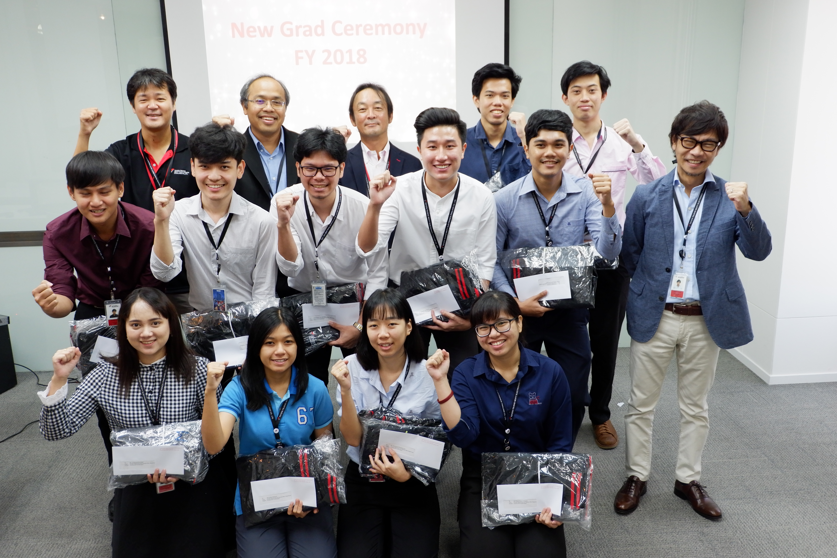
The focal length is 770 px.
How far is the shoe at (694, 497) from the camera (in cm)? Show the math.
Opposite edges: (675, 480), (720, 518)
Physical size across the view: about 24.6 cm
Size in pixels = sqrt((720 - 675)^2 + (518 - 480)^2) = 59 px
Distance from the camera = focal length * physical size / size in pixels = 770 * 24.6 / 59 = 321.1 cm
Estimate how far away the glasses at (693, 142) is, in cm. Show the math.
Opposite edges: (678, 139), (719, 145)
Physical size across the view: about 15.1 cm
Size in pixels = sqrt((719 - 678)^2 + (145 - 139)^2) = 41 px
Distance from the camera = focal length * physical size / size in pixels = 770 * 15.1 / 41 = 283.6 cm
